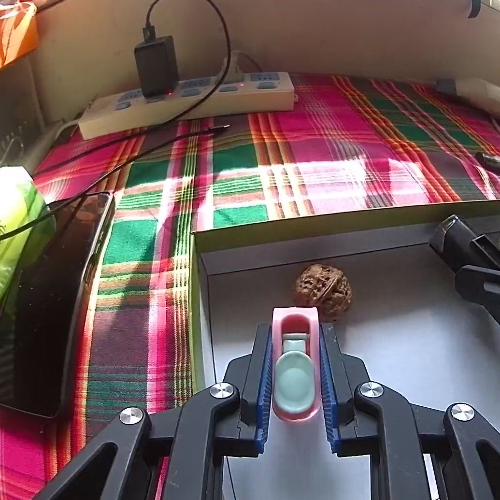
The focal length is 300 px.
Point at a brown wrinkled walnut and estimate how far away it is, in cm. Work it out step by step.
Location: (324, 289)
Edge pixels: (298, 275), (349, 306)
Size in pixels = √((349 − 298)² + (306 − 275)²) = 60 px
True size ≈ 2.8 cm
Distance = focal length × true size / size in pixels = 300 × 2.8 / 60 = 14.0 cm
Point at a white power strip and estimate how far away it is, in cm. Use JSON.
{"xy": [189, 103], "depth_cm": 26.9}
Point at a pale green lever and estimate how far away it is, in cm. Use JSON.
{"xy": [296, 366], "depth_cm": 10.3}
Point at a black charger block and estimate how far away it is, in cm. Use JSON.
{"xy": [156, 65], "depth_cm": 24.3}
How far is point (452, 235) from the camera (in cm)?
14.9
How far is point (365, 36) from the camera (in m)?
0.344
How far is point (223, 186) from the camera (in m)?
0.207
